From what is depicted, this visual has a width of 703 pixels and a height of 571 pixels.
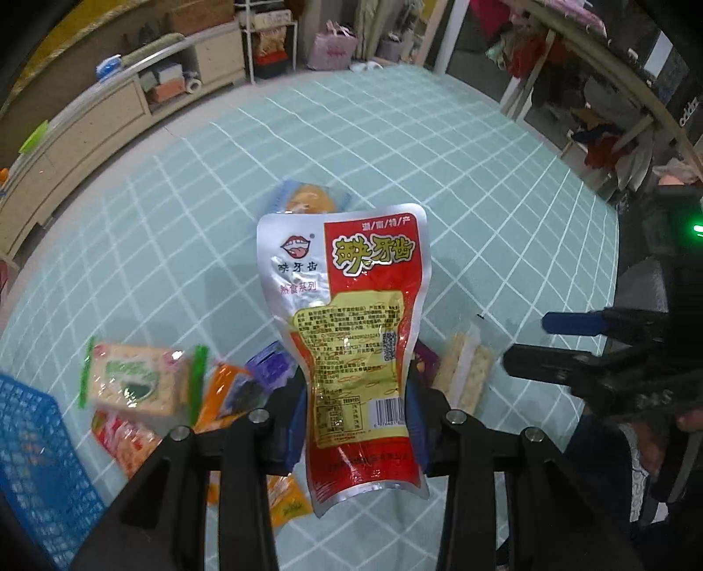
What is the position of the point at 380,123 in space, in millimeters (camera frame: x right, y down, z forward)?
(26, -168, 217)

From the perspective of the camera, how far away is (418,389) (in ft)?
0.302

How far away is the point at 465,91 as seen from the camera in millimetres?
304

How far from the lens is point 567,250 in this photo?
0.194 m

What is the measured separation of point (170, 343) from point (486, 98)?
1.687ft

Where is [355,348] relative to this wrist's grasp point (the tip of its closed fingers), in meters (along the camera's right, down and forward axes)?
(0.001, -0.016, -0.032)

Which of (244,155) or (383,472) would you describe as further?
(244,155)

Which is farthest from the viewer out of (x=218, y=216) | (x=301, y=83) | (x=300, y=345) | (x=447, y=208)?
(x=301, y=83)

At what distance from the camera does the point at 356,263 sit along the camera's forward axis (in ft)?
0.335

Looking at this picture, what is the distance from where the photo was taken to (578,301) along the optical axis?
173mm

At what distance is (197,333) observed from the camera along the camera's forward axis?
127 mm

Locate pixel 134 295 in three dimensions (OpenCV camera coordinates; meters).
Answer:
(-0.139, -0.003, 0.129)

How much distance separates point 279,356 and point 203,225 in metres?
0.103

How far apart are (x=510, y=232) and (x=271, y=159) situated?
19.7cm

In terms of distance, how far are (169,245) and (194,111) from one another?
190 mm

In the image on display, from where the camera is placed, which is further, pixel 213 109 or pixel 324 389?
pixel 213 109

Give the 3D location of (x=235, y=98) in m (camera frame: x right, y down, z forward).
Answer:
(-0.131, -0.224, 0.216)

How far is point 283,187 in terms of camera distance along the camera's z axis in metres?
0.167

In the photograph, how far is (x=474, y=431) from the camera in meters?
0.068

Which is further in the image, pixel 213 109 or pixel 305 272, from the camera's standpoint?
pixel 213 109

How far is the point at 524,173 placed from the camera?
22.9cm

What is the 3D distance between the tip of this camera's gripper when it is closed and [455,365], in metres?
0.054

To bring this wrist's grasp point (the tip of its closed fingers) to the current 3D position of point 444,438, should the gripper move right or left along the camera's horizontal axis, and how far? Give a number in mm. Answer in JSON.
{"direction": "right", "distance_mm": 28}

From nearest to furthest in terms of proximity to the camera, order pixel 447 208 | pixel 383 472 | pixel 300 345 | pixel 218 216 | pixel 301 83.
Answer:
pixel 383 472, pixel 300 345, pixel 218 216, pixel 447 208, pixel 301 83

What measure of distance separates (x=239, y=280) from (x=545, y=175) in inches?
13.62

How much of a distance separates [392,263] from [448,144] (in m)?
0.196

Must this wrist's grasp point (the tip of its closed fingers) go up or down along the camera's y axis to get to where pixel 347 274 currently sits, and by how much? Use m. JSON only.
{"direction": "up", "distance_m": 0.044}
